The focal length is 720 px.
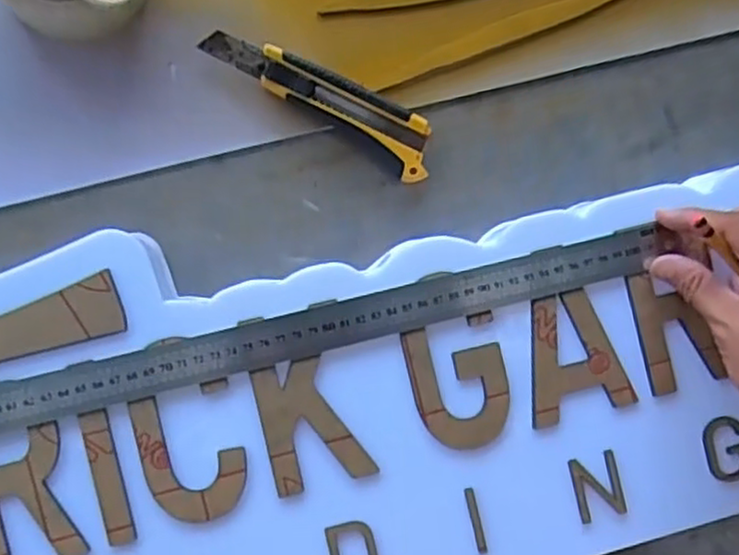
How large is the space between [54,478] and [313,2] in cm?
36.0

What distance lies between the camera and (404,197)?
20.17 inches

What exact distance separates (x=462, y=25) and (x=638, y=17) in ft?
0.43

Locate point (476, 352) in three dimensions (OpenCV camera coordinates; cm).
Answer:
(6.8, 4.7, 45.5)

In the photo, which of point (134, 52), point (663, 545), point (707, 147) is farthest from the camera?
point (663, 545)

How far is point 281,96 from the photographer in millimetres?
490

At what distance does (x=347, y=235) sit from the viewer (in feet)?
1.67

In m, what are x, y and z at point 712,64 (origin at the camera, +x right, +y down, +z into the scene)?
(0.258, -0.161, 0.542)

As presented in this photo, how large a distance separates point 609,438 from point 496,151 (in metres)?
0.21

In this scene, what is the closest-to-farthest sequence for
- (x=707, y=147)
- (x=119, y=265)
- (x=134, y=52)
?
(x=119, y=265), (x=134, y=52), (x=707, y=147)

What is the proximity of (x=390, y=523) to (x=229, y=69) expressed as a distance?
12.51 inches

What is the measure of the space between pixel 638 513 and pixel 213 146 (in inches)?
14.77

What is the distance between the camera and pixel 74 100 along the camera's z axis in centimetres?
48.9

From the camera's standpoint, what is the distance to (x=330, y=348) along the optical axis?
443mm

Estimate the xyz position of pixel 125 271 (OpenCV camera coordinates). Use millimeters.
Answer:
(-146, -4, 431)

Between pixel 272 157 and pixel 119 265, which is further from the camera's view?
pixel 272 157

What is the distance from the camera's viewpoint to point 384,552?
444mm

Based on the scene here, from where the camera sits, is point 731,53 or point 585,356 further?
point 731,53

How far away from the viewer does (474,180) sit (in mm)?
519

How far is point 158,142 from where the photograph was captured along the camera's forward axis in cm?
50.0

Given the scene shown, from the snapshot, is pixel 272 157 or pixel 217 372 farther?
pixel 272 157

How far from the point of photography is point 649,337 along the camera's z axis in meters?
0.47

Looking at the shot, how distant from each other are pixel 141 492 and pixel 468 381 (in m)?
0.21
